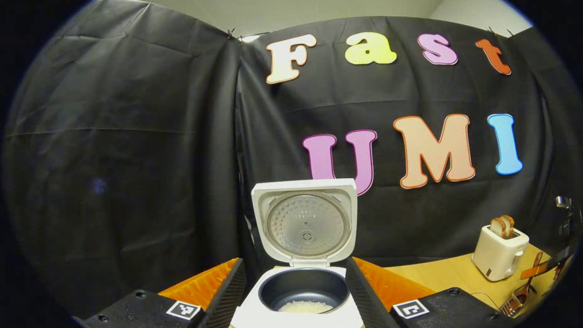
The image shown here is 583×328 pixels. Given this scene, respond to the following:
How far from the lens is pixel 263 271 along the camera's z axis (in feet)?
2.736

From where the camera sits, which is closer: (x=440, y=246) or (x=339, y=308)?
(x=339, y=308)

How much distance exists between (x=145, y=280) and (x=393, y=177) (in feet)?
3.085

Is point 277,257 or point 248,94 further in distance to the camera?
point 248,94

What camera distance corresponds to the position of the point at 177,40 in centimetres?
56.5

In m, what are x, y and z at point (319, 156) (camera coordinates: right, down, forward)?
(0.116, -0.036, 0.820)

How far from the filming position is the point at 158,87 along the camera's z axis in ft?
1.692

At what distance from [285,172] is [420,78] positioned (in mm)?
756

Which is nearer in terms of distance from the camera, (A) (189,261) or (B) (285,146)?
(A) (189,261)

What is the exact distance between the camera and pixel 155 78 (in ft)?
1.634

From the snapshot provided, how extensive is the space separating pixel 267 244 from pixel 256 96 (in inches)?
29.68

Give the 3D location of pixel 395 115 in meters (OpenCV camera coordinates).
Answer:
(0.399, -0.219, 0.679)

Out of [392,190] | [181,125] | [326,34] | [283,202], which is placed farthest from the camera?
[326,34]

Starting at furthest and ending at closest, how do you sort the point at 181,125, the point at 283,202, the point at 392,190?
the point at 392,190
the point at 181,125
the point at 283,202

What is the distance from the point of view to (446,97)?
0.588 m

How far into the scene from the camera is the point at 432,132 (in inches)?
24.54

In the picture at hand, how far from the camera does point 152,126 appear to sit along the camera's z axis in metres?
0.505

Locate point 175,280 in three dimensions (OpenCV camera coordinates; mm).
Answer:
(-384, 423, 467)

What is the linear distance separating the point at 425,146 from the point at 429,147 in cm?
1.9

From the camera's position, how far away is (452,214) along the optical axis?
0.587 metres

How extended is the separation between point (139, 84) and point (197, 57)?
0.341 meters

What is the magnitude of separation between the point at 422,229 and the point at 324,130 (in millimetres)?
617

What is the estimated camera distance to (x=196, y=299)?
0.076 meters
